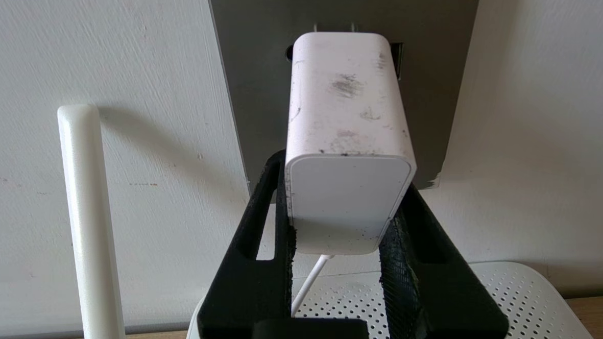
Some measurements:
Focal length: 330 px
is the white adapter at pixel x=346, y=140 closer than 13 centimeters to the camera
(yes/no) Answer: Yes.
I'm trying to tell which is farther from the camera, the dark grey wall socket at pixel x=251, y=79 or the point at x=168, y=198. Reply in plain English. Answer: My answer is the point at x=168, y=198.
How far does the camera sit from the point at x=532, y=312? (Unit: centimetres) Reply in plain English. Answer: The point at x=532, y=312 sits about 17.5 centimeters away.
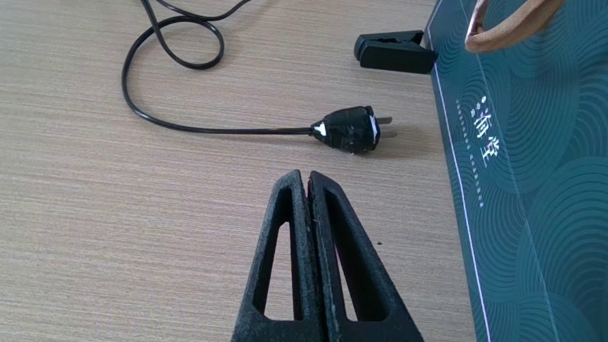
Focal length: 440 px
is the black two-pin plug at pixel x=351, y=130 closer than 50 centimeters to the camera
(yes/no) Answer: Yes.
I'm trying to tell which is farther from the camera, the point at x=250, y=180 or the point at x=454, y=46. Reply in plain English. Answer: My answer is the point at x=454, y=46.
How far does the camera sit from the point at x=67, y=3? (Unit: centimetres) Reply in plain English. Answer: The point at x=67, y=3 sits about 40.0 centimeters away.
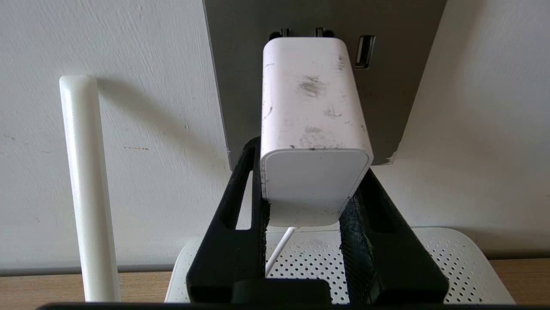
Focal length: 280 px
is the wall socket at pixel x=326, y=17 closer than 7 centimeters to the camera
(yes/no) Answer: No.
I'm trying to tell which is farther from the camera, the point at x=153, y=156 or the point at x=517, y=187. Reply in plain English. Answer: My answer is the point at x=517, y=187.
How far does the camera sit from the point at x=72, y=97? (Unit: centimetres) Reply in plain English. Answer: The point at x=72, y=97 sits about 11.6 centimeters away.
